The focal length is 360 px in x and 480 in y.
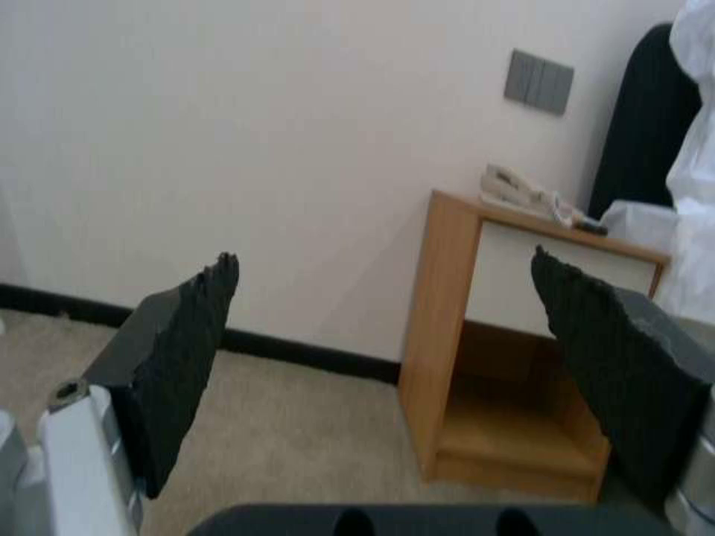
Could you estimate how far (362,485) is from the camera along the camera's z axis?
0.699 m

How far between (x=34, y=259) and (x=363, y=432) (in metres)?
0.888

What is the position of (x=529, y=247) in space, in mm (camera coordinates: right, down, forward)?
(309, -29, 655)

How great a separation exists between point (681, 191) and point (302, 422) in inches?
35.04

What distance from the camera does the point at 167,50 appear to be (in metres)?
0.832

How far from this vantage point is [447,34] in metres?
0.866

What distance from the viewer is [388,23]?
85.2cm

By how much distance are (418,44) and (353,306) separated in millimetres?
522

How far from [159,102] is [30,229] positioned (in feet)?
1.352

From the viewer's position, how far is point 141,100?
0.852 m

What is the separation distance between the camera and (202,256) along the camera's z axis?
0.941 metres

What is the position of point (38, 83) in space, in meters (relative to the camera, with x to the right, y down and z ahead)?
(-0.733, -0.318, 0.828)

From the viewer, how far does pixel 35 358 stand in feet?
2.601

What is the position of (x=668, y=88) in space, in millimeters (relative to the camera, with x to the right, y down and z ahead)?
(693, -303, 812)

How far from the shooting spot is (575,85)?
0.908 metres

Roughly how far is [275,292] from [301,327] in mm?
102

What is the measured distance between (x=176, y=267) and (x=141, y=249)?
0.297 feet

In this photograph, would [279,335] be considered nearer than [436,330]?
No

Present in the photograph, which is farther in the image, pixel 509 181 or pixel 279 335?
pixel 279 335

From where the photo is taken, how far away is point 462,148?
0.926 meters
